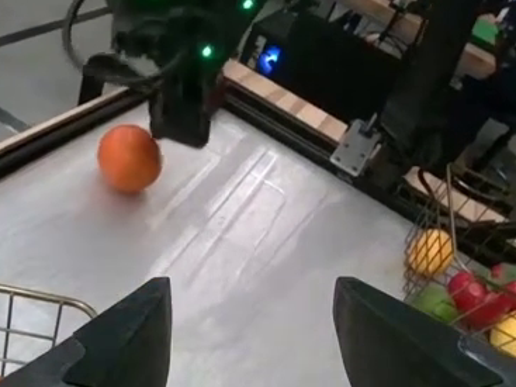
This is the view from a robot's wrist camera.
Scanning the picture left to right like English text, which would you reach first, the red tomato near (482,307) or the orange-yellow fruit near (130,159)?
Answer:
The orange-yellow fruit.
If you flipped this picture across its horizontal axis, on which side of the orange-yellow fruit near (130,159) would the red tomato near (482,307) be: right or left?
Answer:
Right.
